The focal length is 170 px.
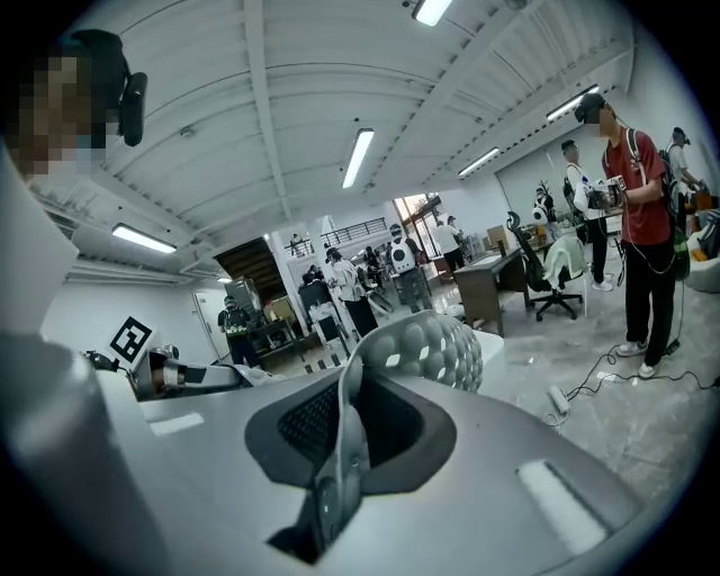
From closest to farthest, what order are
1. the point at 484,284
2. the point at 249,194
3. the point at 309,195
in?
1. the point at 484,284
2. the point at 249,194
3. the point at 309,195

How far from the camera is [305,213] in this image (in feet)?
9.58

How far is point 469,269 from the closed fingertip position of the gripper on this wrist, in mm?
1707

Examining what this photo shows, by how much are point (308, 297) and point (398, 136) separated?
2.85m

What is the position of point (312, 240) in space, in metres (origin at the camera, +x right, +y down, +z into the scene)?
(-0.883, -0.812, 3.017)

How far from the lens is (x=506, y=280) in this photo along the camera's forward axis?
1478 mm

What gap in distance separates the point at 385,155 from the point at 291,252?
7.952 feet

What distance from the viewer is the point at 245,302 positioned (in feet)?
8.93

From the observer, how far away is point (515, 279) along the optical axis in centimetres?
142.1

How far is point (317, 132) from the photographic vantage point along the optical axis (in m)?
1.44

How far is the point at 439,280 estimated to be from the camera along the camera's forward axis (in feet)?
11.73

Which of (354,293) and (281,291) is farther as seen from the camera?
(281,291)

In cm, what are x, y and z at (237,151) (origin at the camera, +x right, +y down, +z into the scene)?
(-122.6, -133.6, 122.6)

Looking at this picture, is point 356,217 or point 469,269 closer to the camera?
point 469,269

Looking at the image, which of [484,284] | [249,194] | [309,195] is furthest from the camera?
[309,195]

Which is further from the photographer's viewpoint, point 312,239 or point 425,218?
point 425,218

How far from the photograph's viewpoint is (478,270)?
4.416ft

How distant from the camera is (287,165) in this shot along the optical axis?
5.834ft

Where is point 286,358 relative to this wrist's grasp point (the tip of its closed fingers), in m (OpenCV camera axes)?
(-1.311, 1.269, 2.657)

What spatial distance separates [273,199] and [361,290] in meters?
1.85

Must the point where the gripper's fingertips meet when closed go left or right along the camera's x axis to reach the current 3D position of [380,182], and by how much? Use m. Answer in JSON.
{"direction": "right", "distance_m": 0.395}

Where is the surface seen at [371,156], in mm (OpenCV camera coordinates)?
(170, -1879, 2169)

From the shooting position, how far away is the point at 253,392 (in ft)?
0.22

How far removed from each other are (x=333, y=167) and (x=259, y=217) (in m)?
1.50

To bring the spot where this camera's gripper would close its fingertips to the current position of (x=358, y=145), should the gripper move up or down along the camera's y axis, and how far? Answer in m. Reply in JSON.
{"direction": "up", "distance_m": 1.537}

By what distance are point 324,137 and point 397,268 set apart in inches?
72.58

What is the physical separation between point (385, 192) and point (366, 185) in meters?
0.50
